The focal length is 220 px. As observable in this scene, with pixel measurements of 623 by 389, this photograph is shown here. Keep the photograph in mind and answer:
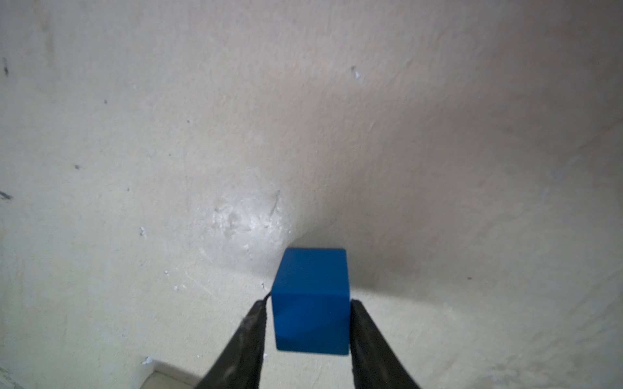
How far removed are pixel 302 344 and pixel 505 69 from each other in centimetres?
12.5

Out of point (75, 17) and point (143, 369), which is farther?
point (143, 369)

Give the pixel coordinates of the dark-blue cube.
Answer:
(311, 276)

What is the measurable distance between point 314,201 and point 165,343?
0.437ft

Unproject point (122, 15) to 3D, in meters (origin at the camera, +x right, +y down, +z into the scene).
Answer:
(-0.077, -0.068, 0.090)

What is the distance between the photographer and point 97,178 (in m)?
0.113

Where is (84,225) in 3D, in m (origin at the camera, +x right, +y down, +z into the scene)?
(-0.125, 0.018, 0.122)

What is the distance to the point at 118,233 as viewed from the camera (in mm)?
121

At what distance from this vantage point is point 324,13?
0.082 meters

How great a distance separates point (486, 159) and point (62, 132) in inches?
7.70

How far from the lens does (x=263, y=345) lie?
0.089 m

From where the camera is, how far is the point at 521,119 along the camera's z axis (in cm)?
8.4

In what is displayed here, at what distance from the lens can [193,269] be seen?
4.78 inches

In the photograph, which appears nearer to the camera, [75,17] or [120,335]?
[75,17]

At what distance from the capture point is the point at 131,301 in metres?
0.133

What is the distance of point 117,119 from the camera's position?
0.103m

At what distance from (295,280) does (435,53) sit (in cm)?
9.7

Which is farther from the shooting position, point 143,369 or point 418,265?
point 143,369
